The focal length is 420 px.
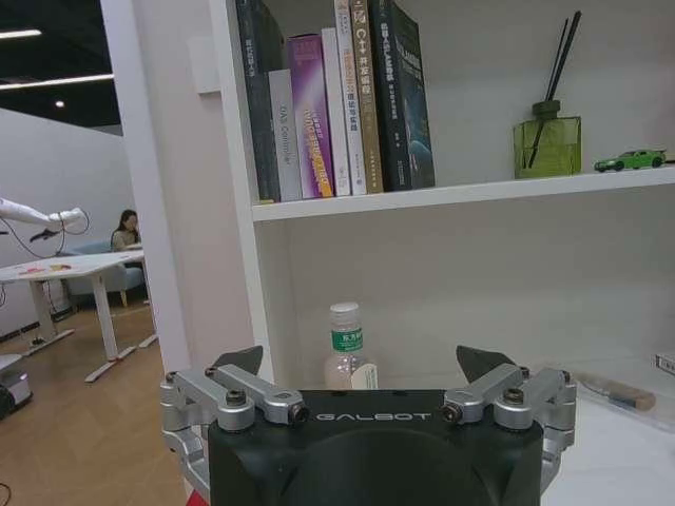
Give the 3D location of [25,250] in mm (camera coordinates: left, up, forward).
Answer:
(2871, 87, 3785)

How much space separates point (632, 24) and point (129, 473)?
216.5cm

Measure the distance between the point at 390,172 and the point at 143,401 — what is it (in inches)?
94.68

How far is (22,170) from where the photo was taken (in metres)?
3.917

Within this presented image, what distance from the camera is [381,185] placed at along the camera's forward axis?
1.674 ft

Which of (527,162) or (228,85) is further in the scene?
(527,162)

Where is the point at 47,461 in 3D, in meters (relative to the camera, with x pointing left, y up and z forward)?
(1.342, -0.928, 1.908)

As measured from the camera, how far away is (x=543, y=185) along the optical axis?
1.514ft

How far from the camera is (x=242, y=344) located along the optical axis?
770mm

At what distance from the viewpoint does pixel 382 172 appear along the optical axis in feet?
1.760

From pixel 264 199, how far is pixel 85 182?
16.560ft

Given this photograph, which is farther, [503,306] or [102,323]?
[102,323]

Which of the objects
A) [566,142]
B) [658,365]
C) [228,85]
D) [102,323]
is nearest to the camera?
[228,85]

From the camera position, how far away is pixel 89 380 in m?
2.726

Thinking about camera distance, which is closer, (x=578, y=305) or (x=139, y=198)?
(x=139, y=198)

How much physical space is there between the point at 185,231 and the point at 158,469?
1.489 meters

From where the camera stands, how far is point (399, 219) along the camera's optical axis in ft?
2.353

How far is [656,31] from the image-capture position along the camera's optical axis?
0.656m

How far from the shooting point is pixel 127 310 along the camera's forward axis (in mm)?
4524

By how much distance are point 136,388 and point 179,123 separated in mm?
2361

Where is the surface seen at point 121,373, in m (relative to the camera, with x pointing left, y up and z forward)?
(1.484, -0.778, 2.827)

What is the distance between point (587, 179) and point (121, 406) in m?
2.603

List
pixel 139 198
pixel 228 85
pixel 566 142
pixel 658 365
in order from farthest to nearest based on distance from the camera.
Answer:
1. pixel 658 365
2. pixel 566 142
3. pixel 139 198
4. pixel 228 85
